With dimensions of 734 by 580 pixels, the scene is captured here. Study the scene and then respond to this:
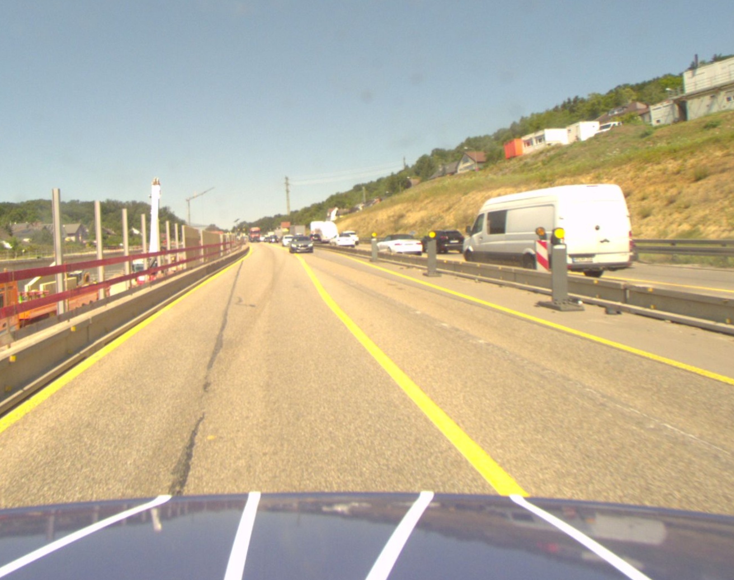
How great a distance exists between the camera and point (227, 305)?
38.7 ft

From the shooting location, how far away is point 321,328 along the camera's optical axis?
29.1 ft

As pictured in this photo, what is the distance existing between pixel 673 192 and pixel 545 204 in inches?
768

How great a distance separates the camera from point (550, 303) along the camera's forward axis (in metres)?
11.7

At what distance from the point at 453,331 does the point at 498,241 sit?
986 cm

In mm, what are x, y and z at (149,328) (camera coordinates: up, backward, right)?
(-747, -8905, -4059)

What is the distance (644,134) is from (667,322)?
58334mm

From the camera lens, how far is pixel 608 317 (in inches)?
387

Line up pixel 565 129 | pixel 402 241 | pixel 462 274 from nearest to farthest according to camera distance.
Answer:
1. pixel 462 274
2. pixel 402 241
3. pixel 565 129

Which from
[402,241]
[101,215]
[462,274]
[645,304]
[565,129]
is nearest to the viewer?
[645,304]

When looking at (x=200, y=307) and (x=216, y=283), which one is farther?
(x=216, y=283)

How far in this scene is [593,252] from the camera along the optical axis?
1389 centimetres

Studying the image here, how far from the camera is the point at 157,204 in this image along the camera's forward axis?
6318 cm

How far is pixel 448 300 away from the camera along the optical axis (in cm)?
1221

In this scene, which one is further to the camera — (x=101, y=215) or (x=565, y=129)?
(x=565, y=129)

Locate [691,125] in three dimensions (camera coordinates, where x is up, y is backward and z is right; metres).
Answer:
(15.97, -55.24, 29.74)

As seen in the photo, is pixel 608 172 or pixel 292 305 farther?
pixel 608 172

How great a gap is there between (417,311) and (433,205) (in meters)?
61.8

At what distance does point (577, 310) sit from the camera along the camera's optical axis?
10804mm

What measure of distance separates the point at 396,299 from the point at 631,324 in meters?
4.64

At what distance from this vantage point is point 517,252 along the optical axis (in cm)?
1659

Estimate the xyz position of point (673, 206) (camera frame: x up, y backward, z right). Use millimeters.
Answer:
(4416, -29459, 14811)

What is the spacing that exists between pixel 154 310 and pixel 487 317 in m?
6.50
